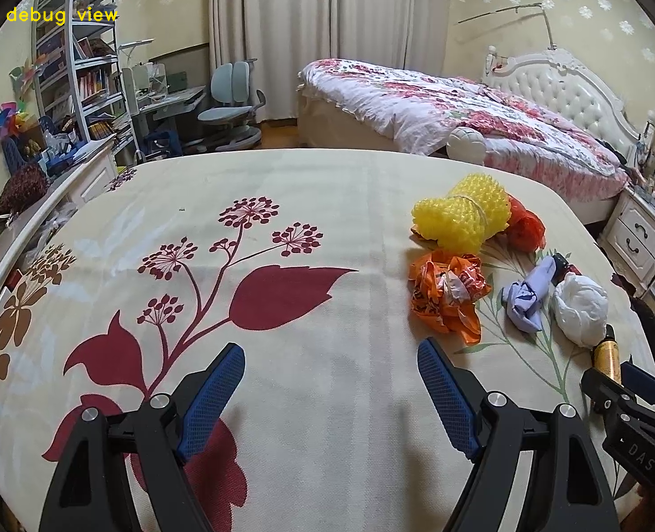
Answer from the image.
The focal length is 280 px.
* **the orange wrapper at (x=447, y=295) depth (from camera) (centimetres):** 14
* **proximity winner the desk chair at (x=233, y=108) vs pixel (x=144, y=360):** pixel (x=144, y=360)
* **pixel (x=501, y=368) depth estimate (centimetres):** 14
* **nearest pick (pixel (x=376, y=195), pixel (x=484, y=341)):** pixel (x=484, y=341)
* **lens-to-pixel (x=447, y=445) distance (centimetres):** 11
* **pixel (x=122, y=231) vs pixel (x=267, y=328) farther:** pixel (x=122, y=231)
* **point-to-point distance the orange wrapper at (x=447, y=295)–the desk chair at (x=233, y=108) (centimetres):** 244
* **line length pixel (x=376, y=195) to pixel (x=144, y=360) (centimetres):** 25
